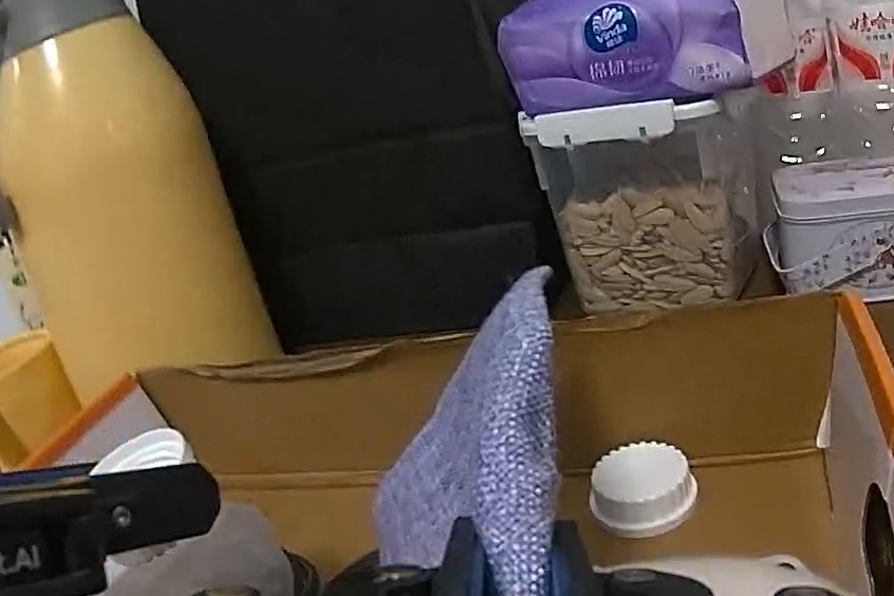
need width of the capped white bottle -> Roughly 3.9 cm
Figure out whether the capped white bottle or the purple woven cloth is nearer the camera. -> The purple woven cloth
